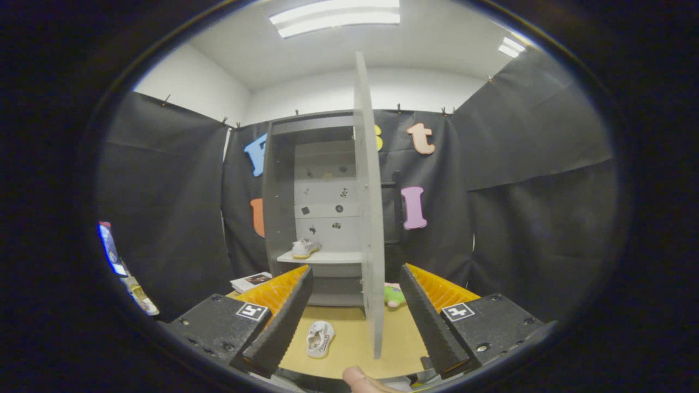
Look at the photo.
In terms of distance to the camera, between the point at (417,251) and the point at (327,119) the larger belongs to the point at (417,251).
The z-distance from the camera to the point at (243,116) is 137cm.
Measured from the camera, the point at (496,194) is 77cm away.
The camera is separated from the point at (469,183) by 97cm.
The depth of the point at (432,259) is 104cm.
